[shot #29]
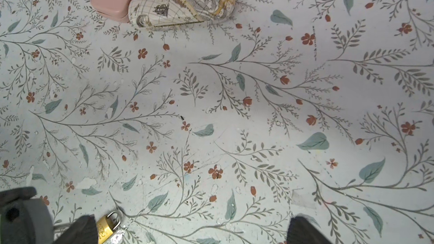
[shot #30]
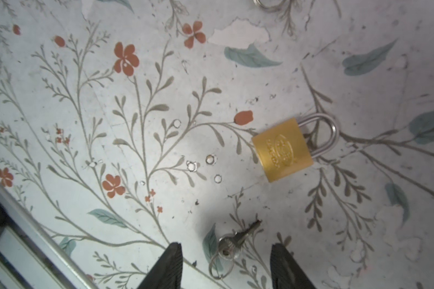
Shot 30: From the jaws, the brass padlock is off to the right as seen in the photo.
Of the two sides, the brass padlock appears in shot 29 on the left.
